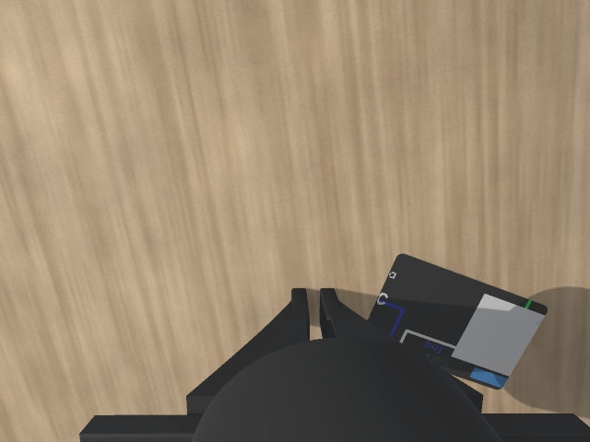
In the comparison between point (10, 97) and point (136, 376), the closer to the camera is point (10, 97).
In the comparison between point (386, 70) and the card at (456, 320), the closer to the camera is point (386, 70).
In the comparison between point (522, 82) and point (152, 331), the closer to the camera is point (522, 82).
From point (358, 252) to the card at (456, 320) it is 2.6 inches.
